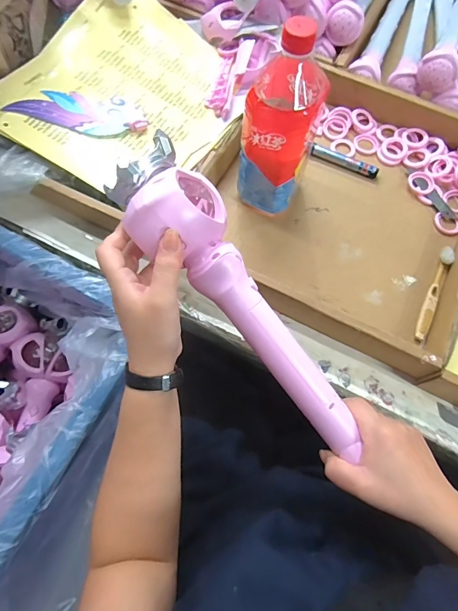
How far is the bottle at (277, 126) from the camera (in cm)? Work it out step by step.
Edges: (312, 18), (250, 207)
Actual span parallel to the image plane ≈ 22.7 cm
Span in the image = √((312 − 250)² + (207 − 18)²) = 199 px
Focal length ≈ 380 px
Depth = focal length × actual span / span in the image = 380 × 22.7 / 199 = 43.3 cm
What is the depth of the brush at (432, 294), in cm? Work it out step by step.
Edges: (451, 247), (417, 342)
Actual span parallel to the image plane ≈ 12.7 cm
Span in the image = √((451 − 417)² + (342 − 247)²) = 101 px
Depth = focal length × actual span / span in the image = 380 × 12.7 / 101 = 47.8 cm
